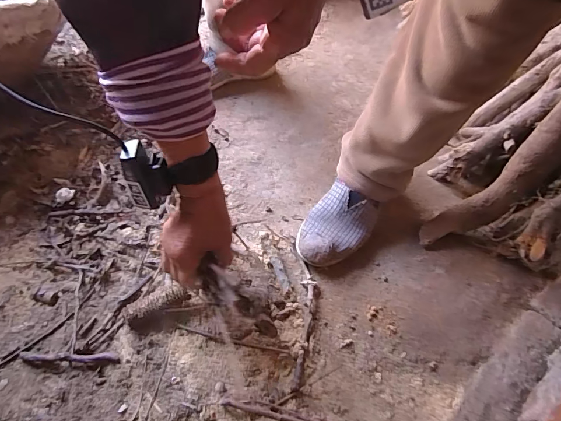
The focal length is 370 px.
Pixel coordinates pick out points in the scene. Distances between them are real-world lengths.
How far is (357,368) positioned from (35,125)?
0.657 metres

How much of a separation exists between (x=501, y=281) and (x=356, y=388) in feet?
0.911

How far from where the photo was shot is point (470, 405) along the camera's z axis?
41.7 centimetres

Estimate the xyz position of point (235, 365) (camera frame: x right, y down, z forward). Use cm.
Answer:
(-5.3, 18.5, 42.8)

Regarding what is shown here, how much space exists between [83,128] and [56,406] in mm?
441

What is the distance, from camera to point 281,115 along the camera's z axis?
0.714 m

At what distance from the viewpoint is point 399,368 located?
0.448m

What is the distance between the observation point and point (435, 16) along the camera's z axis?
0.381m

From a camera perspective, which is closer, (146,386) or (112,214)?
(146,386)

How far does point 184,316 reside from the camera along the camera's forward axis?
1.495ft

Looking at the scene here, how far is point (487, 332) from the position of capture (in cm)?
48.0

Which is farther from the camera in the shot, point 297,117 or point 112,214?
point 297,117

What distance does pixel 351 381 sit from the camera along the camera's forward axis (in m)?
0.435

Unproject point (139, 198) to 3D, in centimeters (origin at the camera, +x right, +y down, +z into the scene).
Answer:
(-14.8, -1.2, 38.5)

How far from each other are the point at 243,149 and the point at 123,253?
26.5 centimetres

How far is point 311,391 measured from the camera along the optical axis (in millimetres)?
419

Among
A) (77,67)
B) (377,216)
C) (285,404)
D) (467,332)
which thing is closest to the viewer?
(285,404)

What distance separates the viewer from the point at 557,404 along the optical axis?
0.349m

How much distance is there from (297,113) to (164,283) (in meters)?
0.419

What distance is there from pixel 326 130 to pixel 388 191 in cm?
22.6

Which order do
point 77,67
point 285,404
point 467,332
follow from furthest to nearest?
1. point 77,67
2. point 467,332
3. point 285,404

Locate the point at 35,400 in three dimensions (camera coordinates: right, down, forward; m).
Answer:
(-0.270, 0.210, 0.395)

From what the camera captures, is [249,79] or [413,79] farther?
[249,79]
